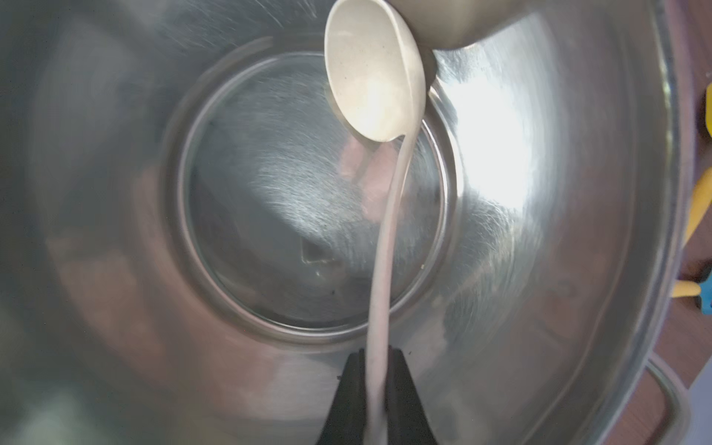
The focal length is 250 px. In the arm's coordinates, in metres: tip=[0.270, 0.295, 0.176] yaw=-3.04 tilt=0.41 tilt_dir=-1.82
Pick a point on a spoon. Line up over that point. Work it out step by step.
Spoon: at (369, 28)
Going straight down, the gripper lands at: (374, 368)
Gap right in the picture ~ 0.003 m
Gap up in the picture ~ 0.135 m
Picture right, in the arm's axes = (cos(yaw), sin(yaw)) = (cos(-3.04), sin(-3.04)) = (-0.995, -0.101)
Picture up, in the arm's axes = (-sin(yaw), cos(yaw)) = (0.101, -0.995)
Move = gap right * picture right + gap up * picture up = 0.003 * (-0.995, -0.101) + 0.135 * (0.101, -0.995) = (0.011, -0.135) m
New position = tip + move = (0.270, 0.295) + (0.011, -0.135) = (0.281, 0.160) m
Distance to move = sqrt(0.011**2 + (-0.135)**2) = 0.135 m
Lined up already (within 0.02 m)? 0.135 >= 0.02, so no
